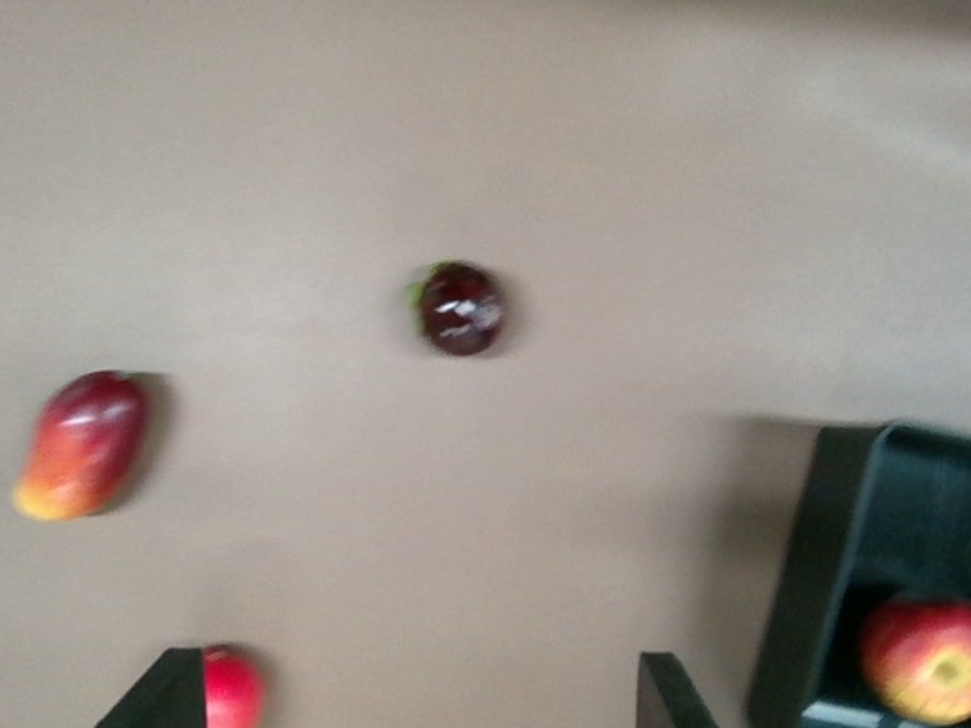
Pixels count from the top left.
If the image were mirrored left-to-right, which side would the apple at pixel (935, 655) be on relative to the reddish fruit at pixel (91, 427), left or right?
left

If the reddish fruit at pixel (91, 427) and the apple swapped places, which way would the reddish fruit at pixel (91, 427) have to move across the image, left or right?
right

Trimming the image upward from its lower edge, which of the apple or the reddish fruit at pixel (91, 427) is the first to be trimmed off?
the apple

